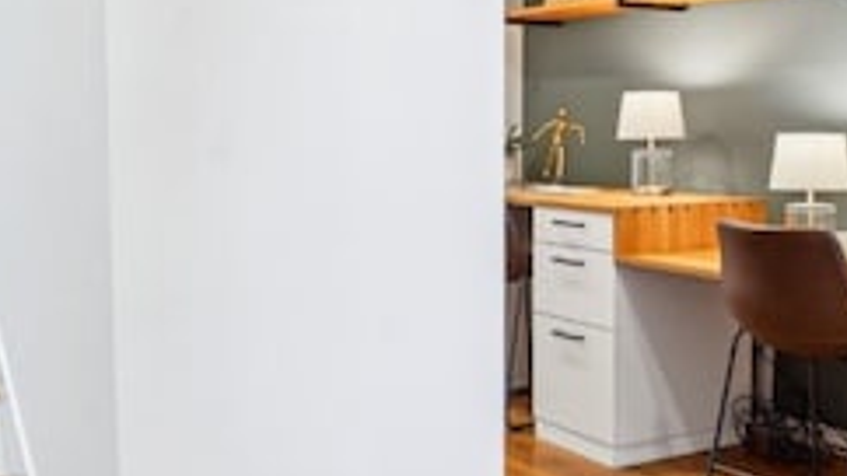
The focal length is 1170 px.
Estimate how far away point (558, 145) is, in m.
5.56
